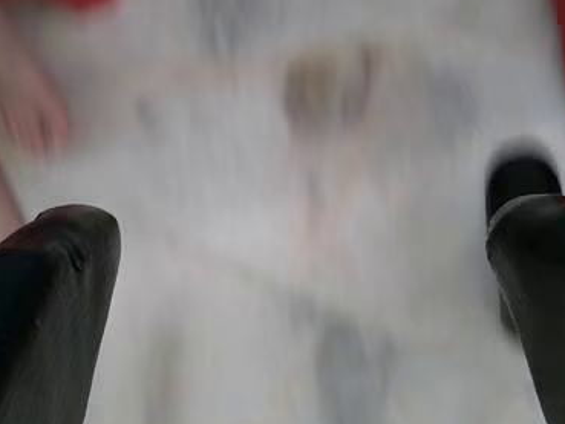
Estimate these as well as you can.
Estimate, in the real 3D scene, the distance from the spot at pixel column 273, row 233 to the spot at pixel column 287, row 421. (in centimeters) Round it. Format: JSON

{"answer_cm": 19}

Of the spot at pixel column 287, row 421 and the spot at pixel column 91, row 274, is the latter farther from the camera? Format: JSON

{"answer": false}

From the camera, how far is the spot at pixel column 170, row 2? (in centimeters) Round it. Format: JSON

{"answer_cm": 67}

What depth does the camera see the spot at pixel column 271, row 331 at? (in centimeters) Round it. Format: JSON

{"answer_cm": 65}

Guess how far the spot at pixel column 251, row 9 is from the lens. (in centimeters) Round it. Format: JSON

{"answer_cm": 65}

